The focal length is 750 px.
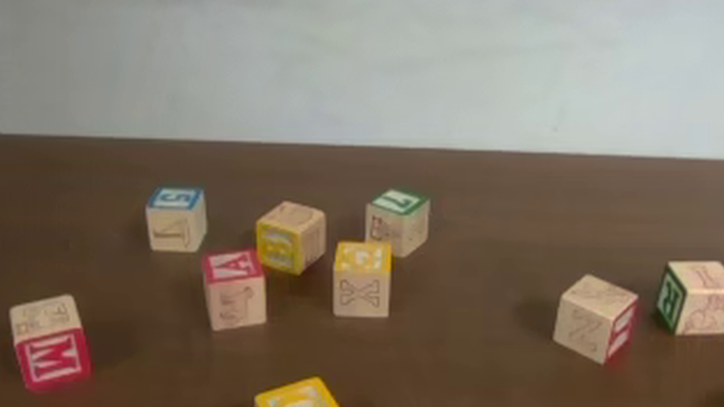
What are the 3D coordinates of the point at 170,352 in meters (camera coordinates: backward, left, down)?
(-0.394, 0.101, 0.079)

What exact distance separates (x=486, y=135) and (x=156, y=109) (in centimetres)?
27.8

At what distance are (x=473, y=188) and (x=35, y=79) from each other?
0.37 m

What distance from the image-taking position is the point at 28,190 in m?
0.56

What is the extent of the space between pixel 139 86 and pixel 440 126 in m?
0.25

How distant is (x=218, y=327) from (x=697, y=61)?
1.412 feet

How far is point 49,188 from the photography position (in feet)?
1.84

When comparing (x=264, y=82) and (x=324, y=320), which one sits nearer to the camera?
(x=324, y=320)

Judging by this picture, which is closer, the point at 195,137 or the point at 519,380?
the point at 519,380

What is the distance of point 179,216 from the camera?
1.555 ft

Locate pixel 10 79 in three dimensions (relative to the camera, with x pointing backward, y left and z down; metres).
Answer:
(-0.630, 0.291, -0.102)

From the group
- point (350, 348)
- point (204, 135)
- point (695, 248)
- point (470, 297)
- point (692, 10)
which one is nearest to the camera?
point (350, 348)

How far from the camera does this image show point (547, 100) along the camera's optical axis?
0.62m

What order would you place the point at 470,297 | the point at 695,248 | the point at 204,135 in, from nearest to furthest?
1. the point at 470,297
2. the point at 695,248
3. the point at 204,135

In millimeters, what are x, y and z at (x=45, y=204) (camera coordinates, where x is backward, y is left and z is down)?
(-540, 226, 1)

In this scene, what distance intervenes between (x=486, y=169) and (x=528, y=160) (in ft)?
0.13

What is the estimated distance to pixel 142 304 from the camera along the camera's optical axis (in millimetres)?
433

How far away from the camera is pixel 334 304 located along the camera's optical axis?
42.4 centimetres

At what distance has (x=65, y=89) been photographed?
632mm

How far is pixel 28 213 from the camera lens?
1.735 feet

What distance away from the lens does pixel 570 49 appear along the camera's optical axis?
59.7cm

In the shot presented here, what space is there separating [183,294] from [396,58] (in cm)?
27.1

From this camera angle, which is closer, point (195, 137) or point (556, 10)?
point (556, 10)
